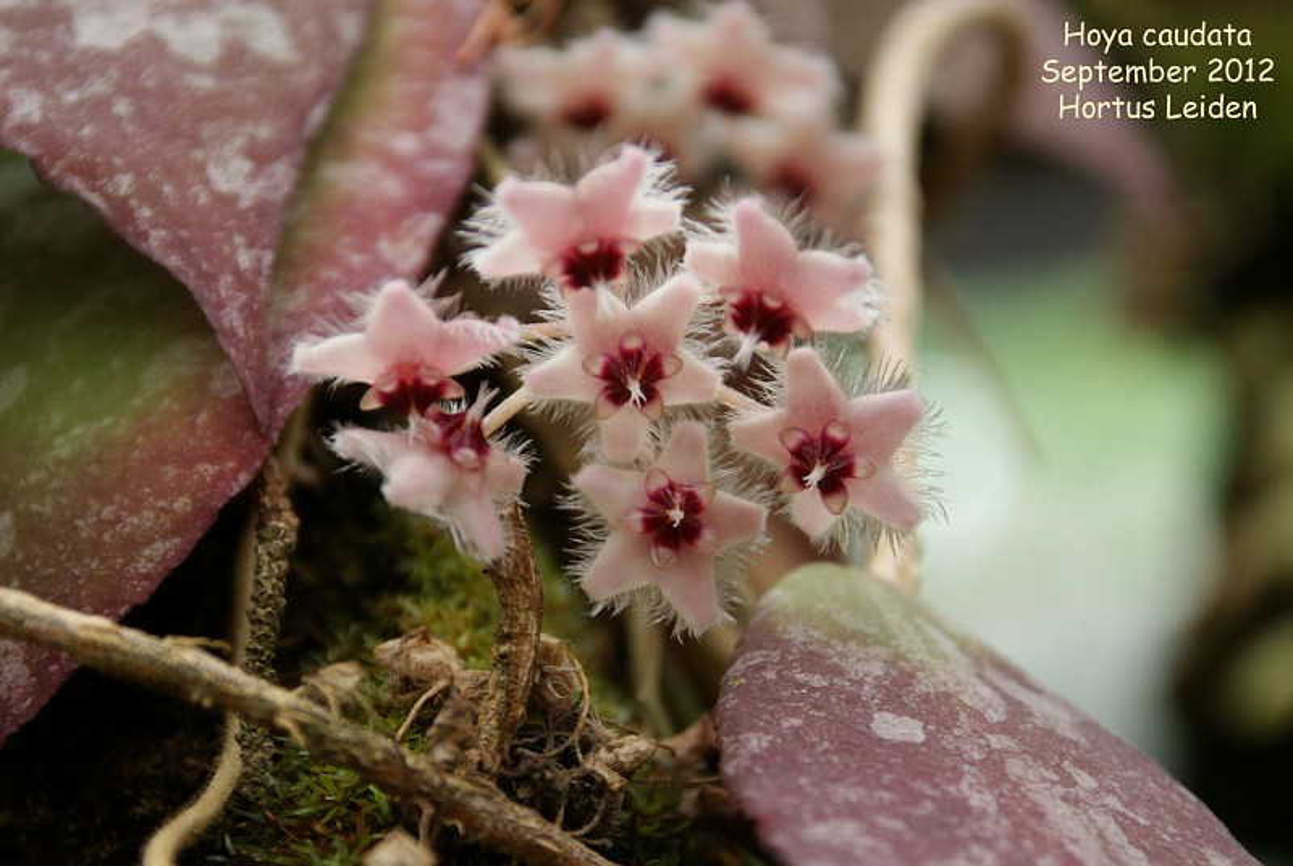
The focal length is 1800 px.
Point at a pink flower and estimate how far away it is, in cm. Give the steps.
Position in the image: (404, 351)
Edges: (291, 364), (516, 338)
Size in the image = √((516 - 291)² + (364 - 338)²) = 226 px
Physical size ≈ 1.4 cm
Distance from the camera = focal length · physical size / size in the image = 1800 · 1.4 / 226 = 11.2 cm
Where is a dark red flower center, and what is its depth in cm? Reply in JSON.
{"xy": [673, 517], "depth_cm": 11.2}
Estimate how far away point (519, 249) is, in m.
0.11
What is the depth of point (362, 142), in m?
0.14
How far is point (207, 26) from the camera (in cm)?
13.2
